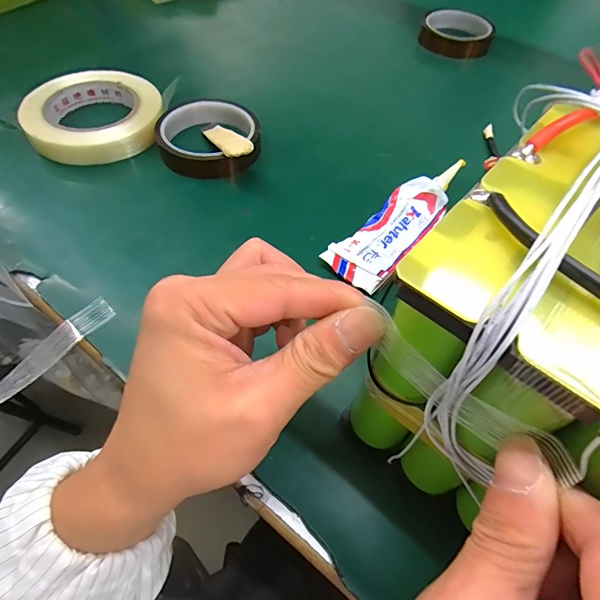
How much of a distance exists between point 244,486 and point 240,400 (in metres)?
0.103

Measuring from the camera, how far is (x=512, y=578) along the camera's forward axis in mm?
115

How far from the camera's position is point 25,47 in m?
0.557

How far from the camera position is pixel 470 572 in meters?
0.118

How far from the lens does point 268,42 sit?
50.9cm

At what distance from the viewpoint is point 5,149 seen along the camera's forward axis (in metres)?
0.373

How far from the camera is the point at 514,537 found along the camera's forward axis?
11.8 cm

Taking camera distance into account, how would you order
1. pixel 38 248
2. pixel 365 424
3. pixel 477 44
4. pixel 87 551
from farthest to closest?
pixel 477 44 > pixel 38 248 > pixel 365 424 > pixel 87 551

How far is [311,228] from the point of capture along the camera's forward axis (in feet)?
1.225

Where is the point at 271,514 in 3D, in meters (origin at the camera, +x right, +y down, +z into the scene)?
(-0.015, 0.113, 0.219)

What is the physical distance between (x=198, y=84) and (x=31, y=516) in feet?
1.378

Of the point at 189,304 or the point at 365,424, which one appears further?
the point at 365,424

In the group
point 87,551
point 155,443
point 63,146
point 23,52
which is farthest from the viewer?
point 23,52

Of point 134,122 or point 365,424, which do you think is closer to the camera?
point 365,424

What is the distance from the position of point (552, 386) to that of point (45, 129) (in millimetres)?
421

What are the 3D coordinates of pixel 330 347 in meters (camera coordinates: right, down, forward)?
(0.011, 0.018, 0.157)

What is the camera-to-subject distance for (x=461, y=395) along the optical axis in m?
0.139

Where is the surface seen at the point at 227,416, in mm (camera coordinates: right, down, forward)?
(-25, 41, 144)

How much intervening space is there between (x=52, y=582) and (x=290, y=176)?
1.039 feet

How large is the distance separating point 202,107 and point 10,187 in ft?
0.591

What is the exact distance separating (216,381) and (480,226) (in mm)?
106

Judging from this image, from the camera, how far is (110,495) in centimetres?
16.0

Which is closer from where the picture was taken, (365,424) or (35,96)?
(365,424)
